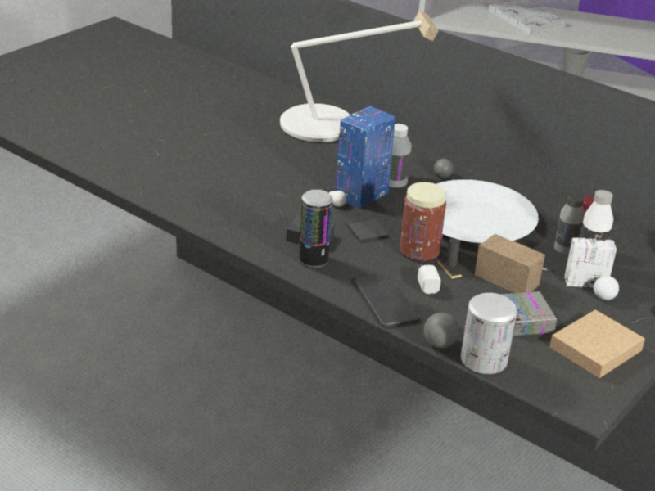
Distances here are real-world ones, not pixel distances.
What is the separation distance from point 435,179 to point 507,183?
0.146 metres

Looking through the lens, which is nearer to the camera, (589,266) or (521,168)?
(589,266)

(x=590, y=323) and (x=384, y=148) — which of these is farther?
(x=384, y=148)

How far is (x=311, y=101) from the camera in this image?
2.394 meters

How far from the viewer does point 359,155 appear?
6.865 ft

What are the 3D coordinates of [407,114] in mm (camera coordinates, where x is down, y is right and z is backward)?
(-322, 196, -2712)

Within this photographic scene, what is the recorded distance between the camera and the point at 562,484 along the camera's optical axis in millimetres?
2772

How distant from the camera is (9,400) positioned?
2917 mm

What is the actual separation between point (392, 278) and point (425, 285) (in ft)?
0.211

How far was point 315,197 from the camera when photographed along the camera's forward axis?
6.264 feet

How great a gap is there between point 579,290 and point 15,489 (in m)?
1.471

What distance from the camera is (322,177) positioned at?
2246mm

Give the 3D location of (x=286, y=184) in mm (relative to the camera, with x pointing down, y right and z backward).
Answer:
(-122, -81, -2212)

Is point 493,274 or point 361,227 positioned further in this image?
point 361,227

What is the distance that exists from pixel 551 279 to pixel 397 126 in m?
0.447

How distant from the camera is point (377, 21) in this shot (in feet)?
8.713

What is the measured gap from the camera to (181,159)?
227.3 centimetres
